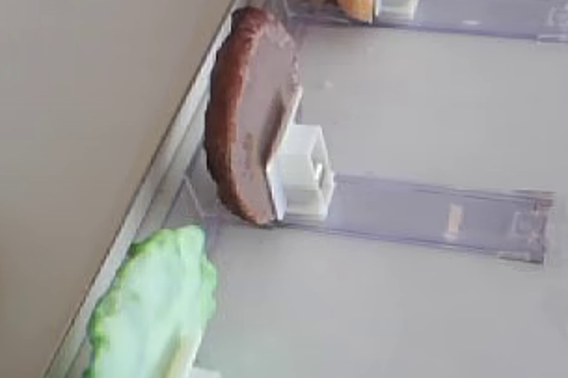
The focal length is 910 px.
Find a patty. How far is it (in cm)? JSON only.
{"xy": [252, 112], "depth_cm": 36.8}
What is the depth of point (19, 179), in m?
0.46
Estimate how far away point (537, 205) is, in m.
0.42
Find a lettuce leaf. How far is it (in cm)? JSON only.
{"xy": [153, 354], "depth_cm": 30.5}
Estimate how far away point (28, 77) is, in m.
0.51
